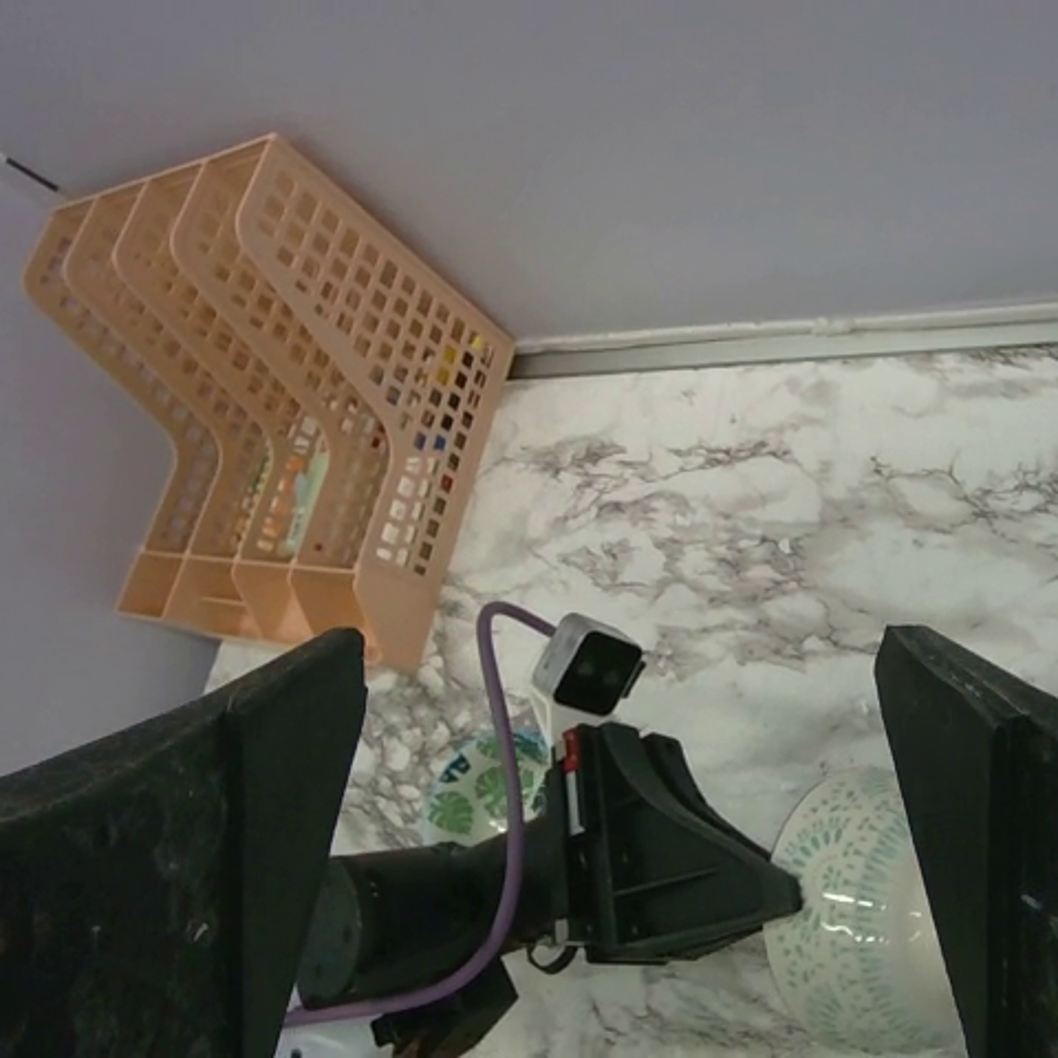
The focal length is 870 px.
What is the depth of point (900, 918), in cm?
31.2
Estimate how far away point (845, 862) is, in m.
0.327
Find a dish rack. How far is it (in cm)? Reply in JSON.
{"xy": [320, 380], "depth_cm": 71.6}
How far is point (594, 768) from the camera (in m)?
0.392
